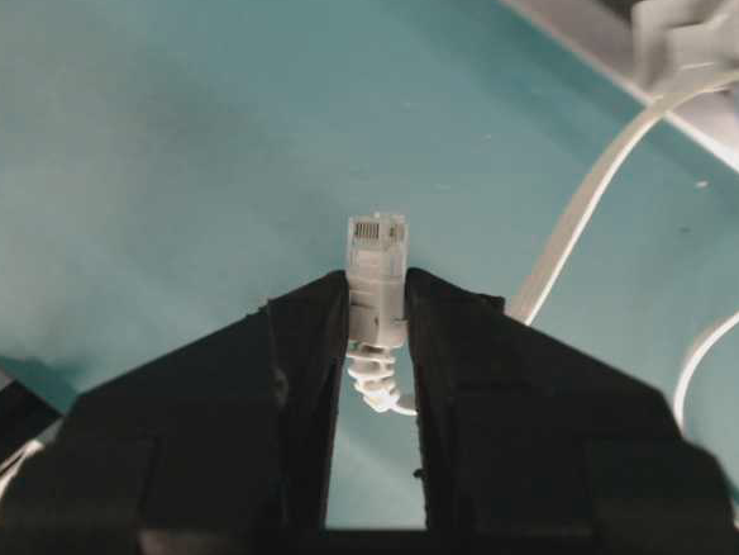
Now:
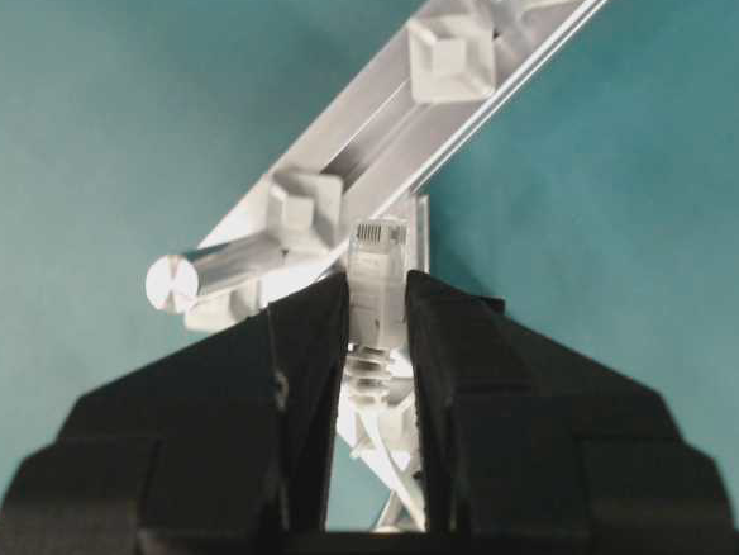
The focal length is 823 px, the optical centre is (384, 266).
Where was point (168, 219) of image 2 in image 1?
out of view
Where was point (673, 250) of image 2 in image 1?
out of view
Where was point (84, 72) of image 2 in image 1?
out of view
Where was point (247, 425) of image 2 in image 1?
on the gripper
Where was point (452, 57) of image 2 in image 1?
out of view
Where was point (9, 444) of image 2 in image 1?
out of view
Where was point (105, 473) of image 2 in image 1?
on the gripper
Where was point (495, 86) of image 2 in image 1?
out of view
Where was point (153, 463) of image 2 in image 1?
on the gripper
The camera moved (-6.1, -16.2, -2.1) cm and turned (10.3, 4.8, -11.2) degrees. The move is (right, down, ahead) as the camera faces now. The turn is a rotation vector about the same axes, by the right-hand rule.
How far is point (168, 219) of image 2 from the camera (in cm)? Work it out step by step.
Match in image 1: out of view, so can't triangulate
Depth by eye ≈ 25.4 cm
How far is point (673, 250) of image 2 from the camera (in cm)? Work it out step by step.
Match in image 1: out of view, so can't triangulate
Depth by eye ≈ 22.1 cm
